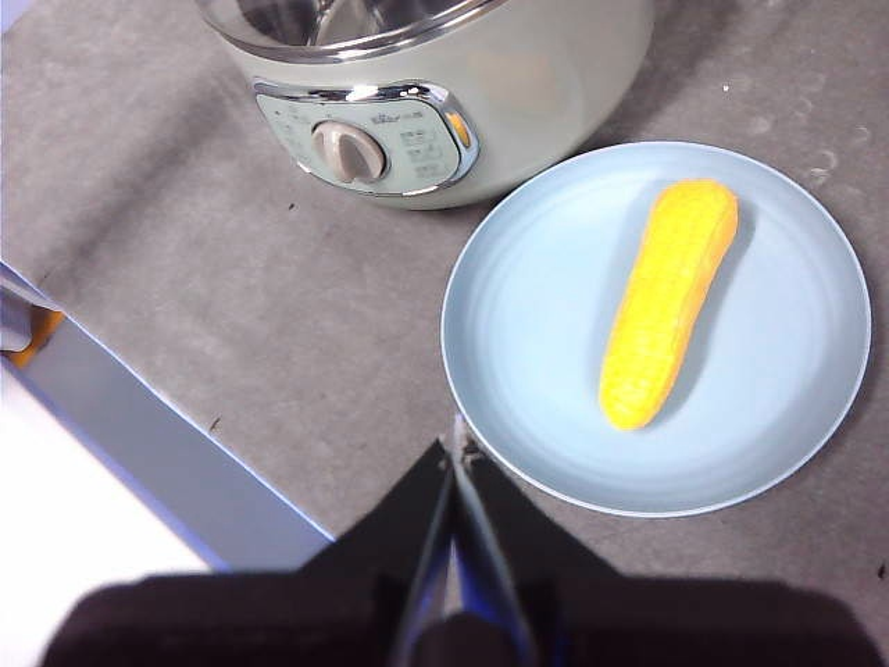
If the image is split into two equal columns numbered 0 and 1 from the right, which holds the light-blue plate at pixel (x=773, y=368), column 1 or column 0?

Column 0.

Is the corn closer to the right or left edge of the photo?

Right.

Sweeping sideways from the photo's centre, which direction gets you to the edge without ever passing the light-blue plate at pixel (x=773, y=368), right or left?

Left.

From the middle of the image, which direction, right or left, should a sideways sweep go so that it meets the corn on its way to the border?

Right.

